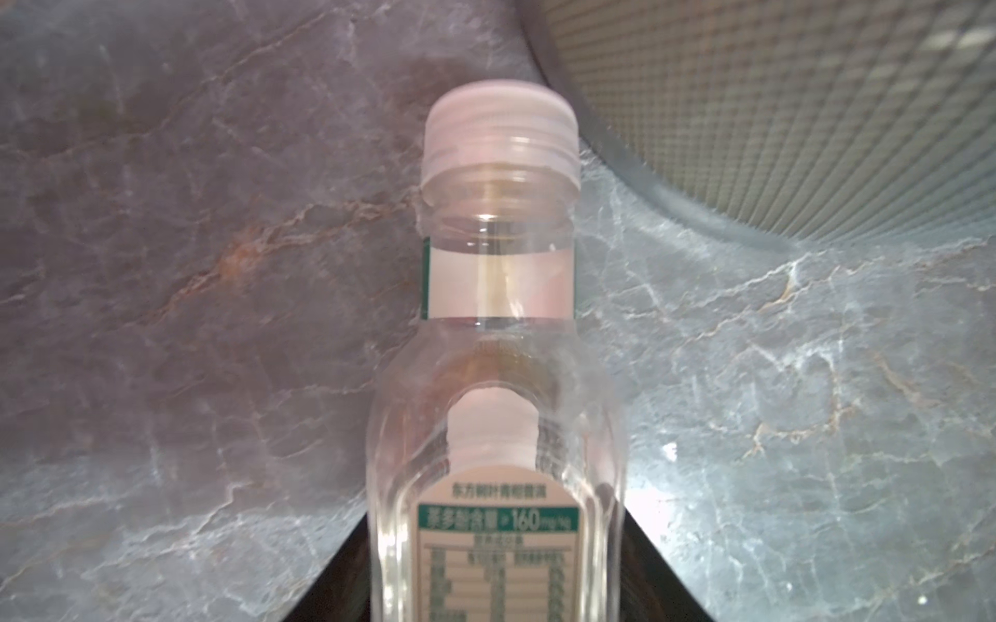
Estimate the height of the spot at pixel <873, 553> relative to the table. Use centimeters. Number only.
0.0
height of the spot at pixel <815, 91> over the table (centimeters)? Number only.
6.1
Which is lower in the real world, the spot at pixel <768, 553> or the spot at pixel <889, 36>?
spot at pixel <768, 553>
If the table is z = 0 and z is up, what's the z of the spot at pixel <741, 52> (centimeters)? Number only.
5.7
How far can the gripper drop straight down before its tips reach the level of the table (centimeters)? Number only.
3.0
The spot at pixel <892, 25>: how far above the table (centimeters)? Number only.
7.4
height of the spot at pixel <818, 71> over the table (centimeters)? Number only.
6.3
